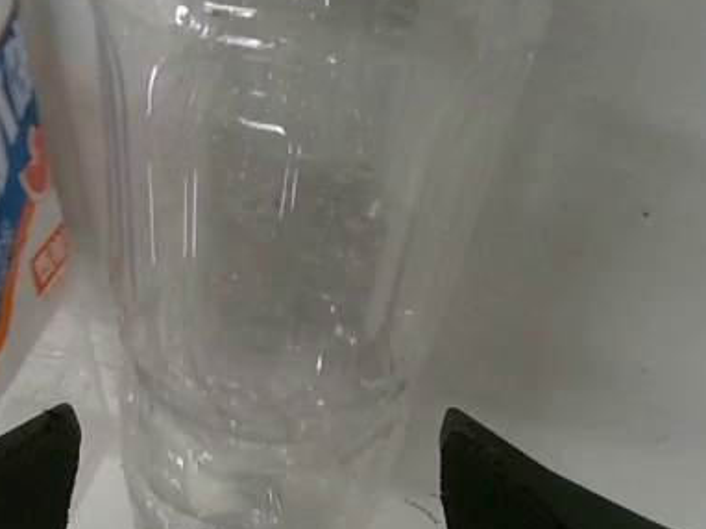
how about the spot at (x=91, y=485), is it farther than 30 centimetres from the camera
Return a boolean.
False
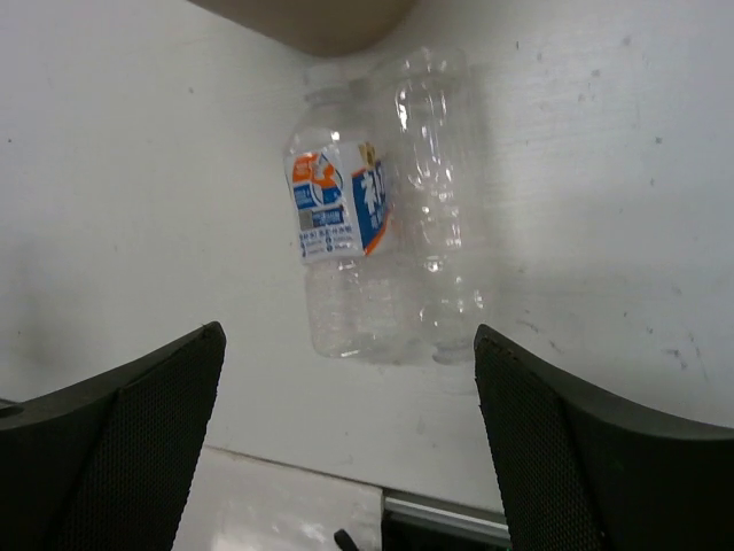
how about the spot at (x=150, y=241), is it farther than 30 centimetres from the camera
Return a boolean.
True
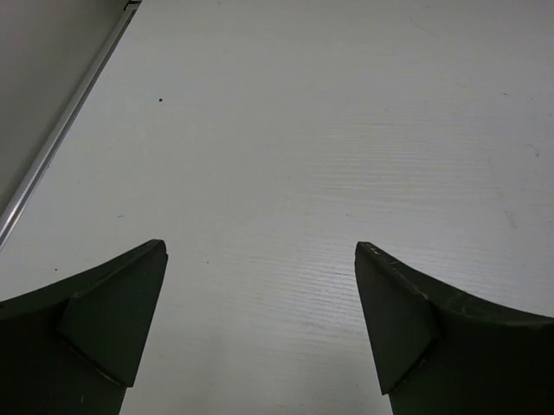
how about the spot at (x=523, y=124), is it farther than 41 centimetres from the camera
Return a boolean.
False
